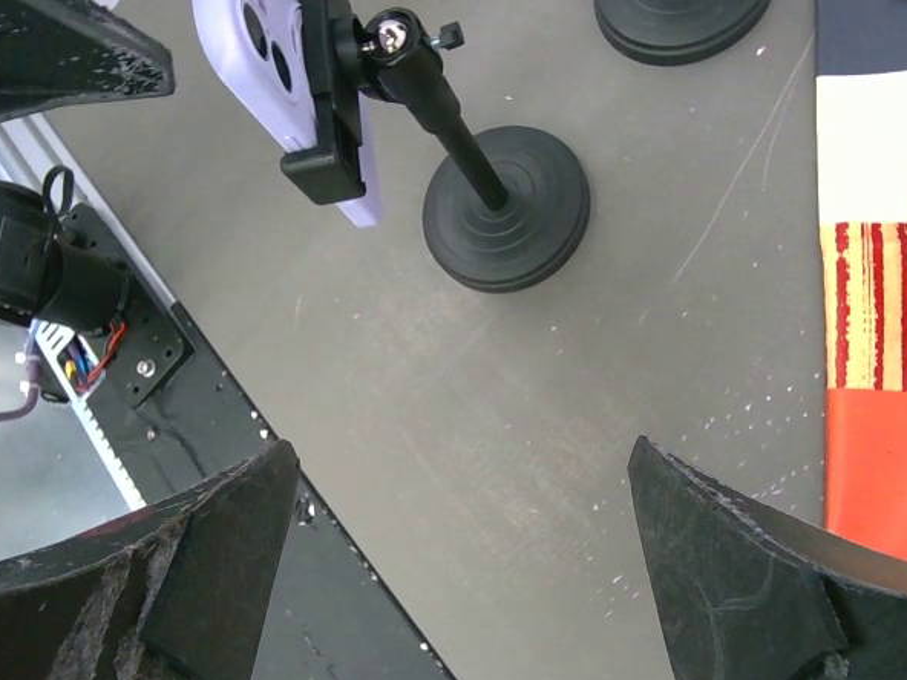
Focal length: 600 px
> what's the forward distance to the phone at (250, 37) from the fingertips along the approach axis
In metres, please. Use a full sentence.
Ignoring sideways offset, the phone at (250, 37) is ahead of the fingertips along the gripper's pointing direction by 0.114 meters.
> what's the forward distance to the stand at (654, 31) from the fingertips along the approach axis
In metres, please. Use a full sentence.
Ignoring sideways offset, the stand at (654, 31) is ahead of the fingertips along the gripper's pointing direction by 0.322 meters.
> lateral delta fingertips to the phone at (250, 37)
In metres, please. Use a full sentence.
To line the gripper up with the phone at (250, 37), it needs to move 0.065 meters left.
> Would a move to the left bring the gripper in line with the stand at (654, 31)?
no
